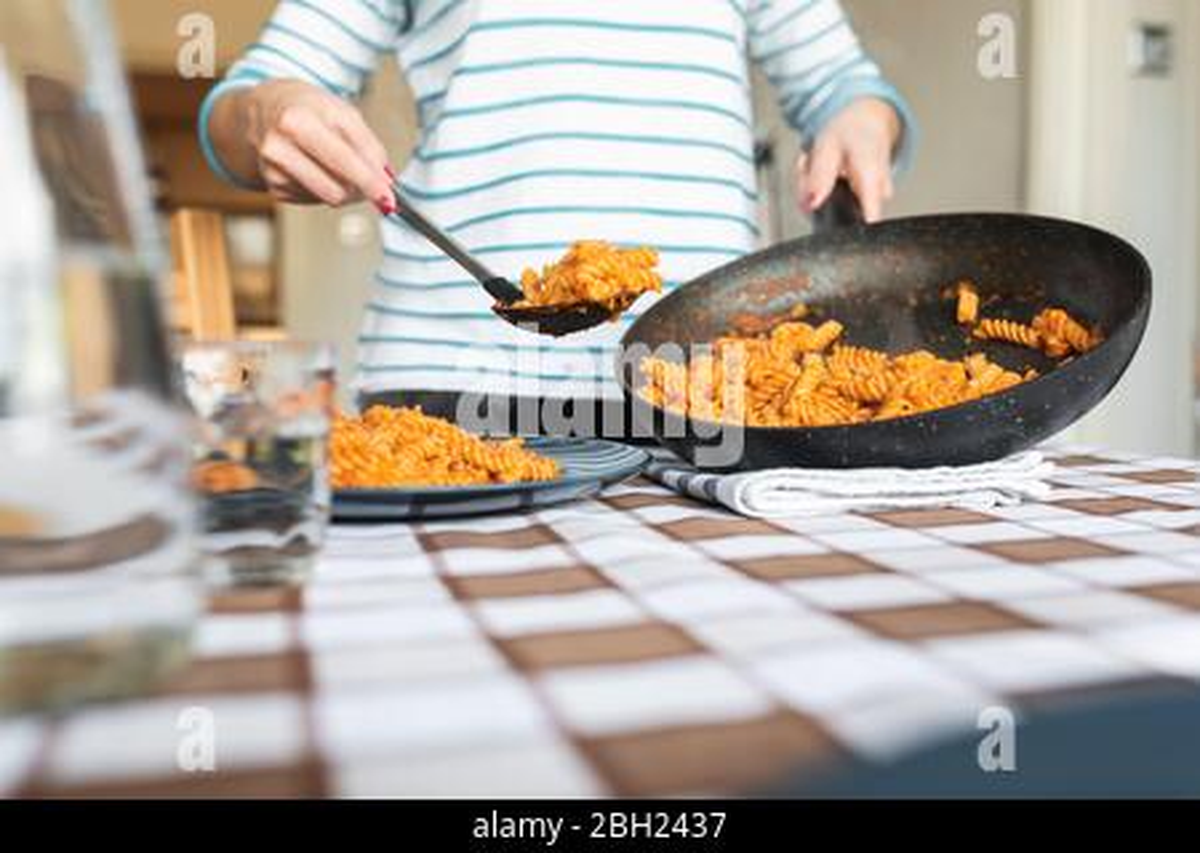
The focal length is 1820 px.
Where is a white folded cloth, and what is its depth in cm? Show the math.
Location: (862, 486)
Endpoints: (660, 481), (1049, 486)
Span in the image = sqrt((1049 - 660)**2 + (486 - 481)**2) = 389 px
Actual span ~ 19.1 cm
Depth = focal length * actual span / span in the image = 1820 * 19.1 / 389 = 89.4 cm
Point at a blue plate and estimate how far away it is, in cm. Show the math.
Location: (508, 497)
Endpoints: (334, 518), (649, 459)
Span in the image = sqrt((649 - 334)**2 + (518 - 459)**2) = 320 px
Actual span ~ 15.3 cm
Depth = focal length * actual span / span in the image = 1820 * 15.3 / 320 = 87.0 cm
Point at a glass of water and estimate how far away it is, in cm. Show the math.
Location: (262, 457)
Endpoints: (257, 342), (262, 585)
Span in the image = sqrt((262 - 257)**2 + (585 - 342)**2) = 243 px
Actual span ~ 9.9 cm
Depth = focal length * actual span / span in the image = 1820 * 9.9 / 243 = 74.1 cm
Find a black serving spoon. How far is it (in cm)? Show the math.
Location: (508, 289)
Endpoints: (393, 214), (585, 329)
Span in the image = sqrt((585 - 393)**2 + (329 - 214)**2) = 224 px
Actual span ~ 13.5 cm
Depth = focal length * actual span / span in the image = 1820 * 13.5 / 224 = 109.7 cm
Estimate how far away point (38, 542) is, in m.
0.638
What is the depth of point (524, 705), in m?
0.617
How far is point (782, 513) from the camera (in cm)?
87.5
